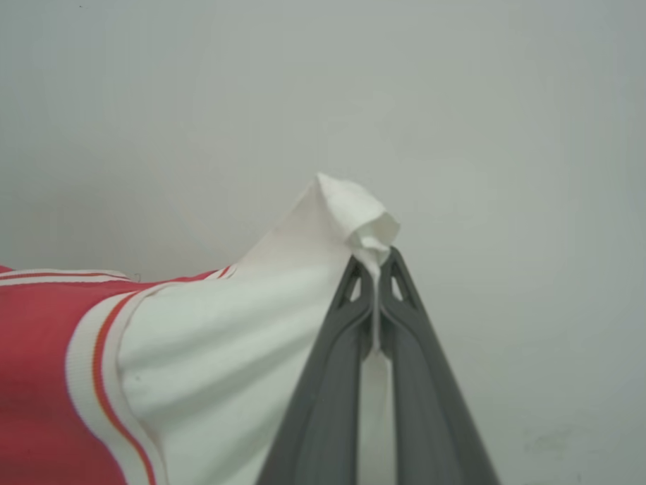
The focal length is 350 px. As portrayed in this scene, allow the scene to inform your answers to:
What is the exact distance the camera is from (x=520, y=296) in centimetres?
39.5

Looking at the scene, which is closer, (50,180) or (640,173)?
(640,173)

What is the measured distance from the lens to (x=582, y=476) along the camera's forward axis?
1.274 ft

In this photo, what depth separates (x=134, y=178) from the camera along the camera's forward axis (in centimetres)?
41.9

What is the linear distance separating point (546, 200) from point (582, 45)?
173mm

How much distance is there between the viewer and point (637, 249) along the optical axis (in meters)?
0.349

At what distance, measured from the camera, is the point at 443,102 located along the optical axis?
371mm

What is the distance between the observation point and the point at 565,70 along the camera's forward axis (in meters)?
0.338

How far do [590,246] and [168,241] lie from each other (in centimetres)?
50.1

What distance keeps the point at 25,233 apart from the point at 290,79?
1.235 ft

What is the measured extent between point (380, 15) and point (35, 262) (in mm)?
516

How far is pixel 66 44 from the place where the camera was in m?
0.387

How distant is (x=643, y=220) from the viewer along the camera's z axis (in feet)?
1.125

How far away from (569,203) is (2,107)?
65.7 cm

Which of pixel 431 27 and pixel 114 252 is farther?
pixel 114 252

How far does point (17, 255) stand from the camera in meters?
0.469

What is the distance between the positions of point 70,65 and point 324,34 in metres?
0.275

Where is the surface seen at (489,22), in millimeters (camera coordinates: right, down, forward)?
(183, -245, 351)

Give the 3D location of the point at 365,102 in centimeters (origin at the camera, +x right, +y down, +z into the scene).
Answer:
(4.6, -15.2, 36.7)

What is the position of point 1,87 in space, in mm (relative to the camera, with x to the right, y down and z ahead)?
(-358, -173, 411)
